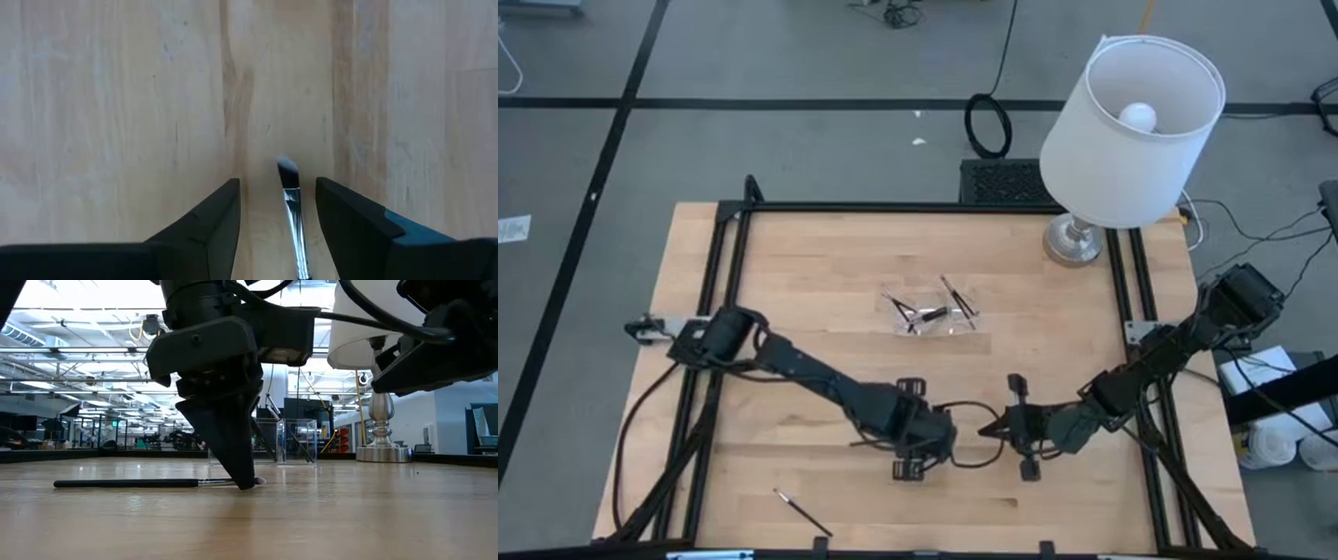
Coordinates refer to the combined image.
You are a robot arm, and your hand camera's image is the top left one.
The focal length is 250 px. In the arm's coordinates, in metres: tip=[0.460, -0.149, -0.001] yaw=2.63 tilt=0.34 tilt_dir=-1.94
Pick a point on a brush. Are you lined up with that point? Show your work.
Brush: at (291, 206)
Where the gripper would land: (274, 186)
Offset right in the picture ≈ 0.008 m
Offset up in the picture ≈ -0.007 m
Picture right, in the arm's axes = (cos(yaw), sin(yaw)) = (cos(2.63), sin(2.63)) = (-0.872, 0.490)
Picture up, in the arm's axes = (-sin(yaw), cos(yaw)) = (-0.490, -0.872)
Move = offset right × picture right + offset up × picture up = 0.008 × (-0.872, 0.490) + (-0.007) × (-0.490, -0.872) = (-0.004, 0.010) m
Goal = tip + move = (0.460, -0.149) + (-0.004, 0.010) = (0.456, -0.139) m
Distance to move = √((-0.004)² + 0.010²) = 0.011 m
Lined up (within 0.02 m)? 0.011 < 0.02, so yes
